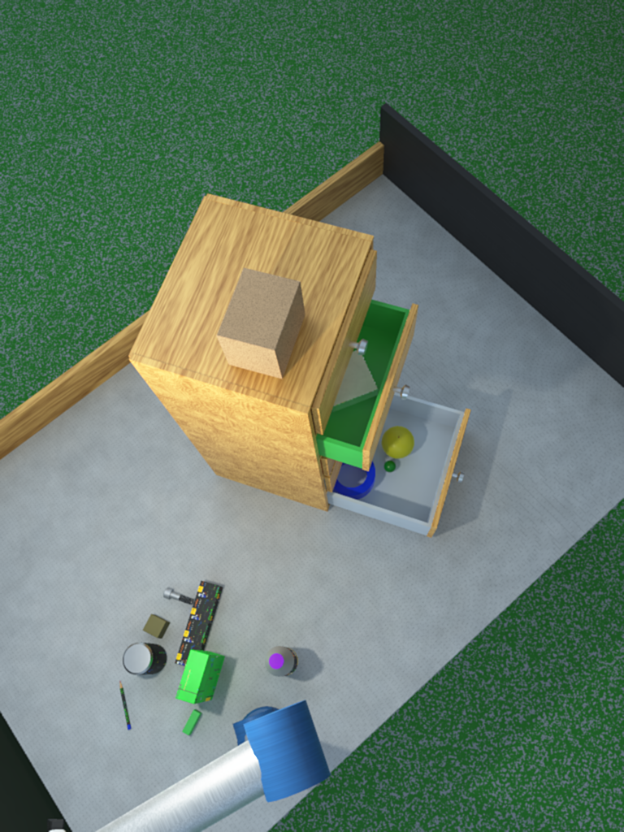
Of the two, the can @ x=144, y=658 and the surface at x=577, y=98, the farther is the surface at x=577, y=98.
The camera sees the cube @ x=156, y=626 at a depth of 1.55 m.
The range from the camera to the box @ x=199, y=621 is 1.55 m.
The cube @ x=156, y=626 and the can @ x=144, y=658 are 0.11 m apart.
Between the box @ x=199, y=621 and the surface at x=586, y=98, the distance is 2.65 m.
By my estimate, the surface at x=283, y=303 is 0.96 m from the camera.
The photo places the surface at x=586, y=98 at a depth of 2.87 m.
